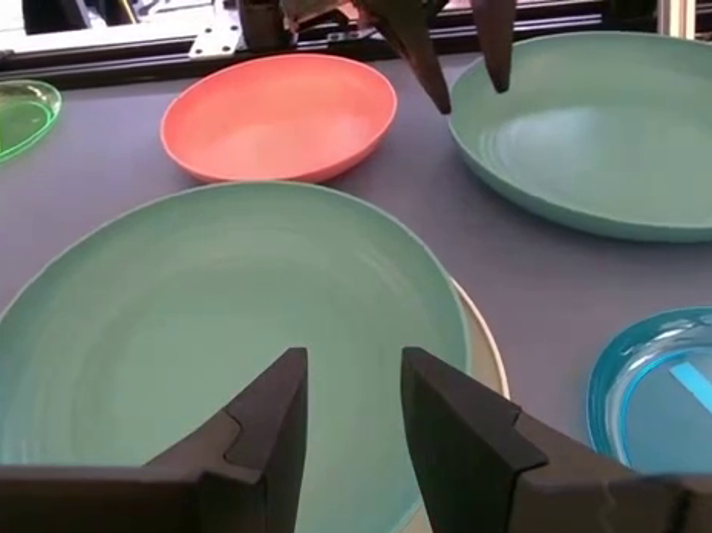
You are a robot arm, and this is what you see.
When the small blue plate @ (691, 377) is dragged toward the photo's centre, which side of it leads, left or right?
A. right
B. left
B.
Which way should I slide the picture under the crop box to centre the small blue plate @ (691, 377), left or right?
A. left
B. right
A.
